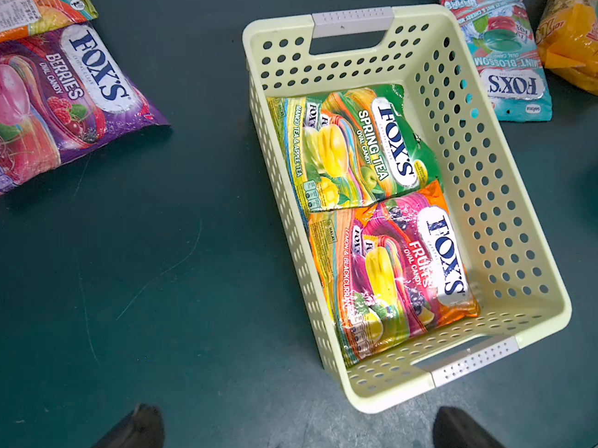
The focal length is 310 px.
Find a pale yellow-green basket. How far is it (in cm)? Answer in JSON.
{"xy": [421, 58], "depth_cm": 33.4}
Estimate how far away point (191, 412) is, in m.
0.26
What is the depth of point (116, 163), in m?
0.29
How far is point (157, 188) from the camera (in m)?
0.29
